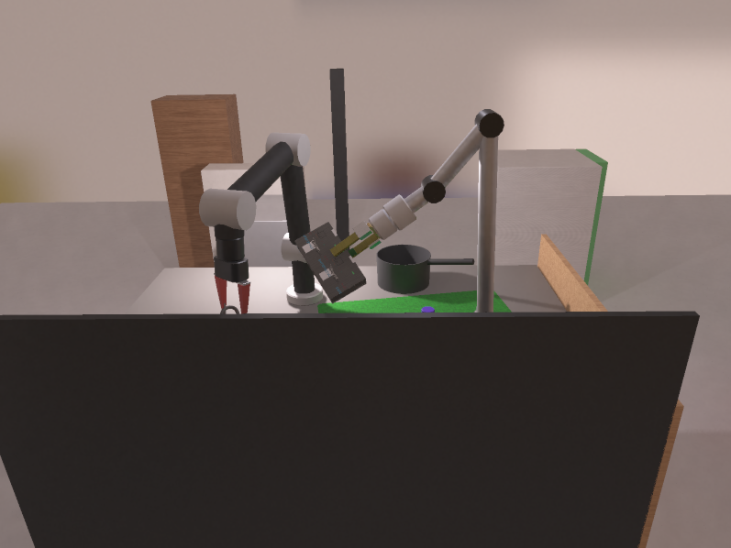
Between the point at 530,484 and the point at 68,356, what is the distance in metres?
1.070

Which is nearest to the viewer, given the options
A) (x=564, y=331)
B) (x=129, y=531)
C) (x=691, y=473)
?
(x=564, y=331)

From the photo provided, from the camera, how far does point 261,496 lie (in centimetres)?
132.1

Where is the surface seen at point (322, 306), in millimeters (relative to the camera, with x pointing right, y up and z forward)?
(-150, -113, 1909)

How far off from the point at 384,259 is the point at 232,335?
104.8cm

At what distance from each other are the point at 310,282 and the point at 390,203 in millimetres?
708

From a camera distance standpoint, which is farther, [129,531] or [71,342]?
[129,531]

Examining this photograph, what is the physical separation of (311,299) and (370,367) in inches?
30.69

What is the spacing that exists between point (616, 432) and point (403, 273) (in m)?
0.916

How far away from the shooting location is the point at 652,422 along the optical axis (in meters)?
1.206

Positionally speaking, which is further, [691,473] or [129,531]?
[691,473]

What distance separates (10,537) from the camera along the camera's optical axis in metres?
2.158

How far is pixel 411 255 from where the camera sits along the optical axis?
2.124 meters

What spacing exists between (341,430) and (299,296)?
0.746 m

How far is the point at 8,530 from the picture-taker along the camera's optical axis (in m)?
2.190

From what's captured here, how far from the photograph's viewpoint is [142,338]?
45.09 inches

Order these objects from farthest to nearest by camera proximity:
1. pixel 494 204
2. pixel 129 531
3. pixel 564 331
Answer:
pixel 129 531 > pixel 494 204 > pixel 564 331

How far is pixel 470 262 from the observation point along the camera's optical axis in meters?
1.895

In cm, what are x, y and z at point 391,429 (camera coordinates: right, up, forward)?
(5.7, -34.7, 122.9)

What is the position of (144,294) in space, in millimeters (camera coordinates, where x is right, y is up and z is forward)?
(-811, -75, 2021)

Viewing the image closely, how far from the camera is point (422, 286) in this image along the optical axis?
6.561 ft

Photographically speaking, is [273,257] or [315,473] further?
[273,257]

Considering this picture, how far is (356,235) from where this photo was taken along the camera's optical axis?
4.179ft
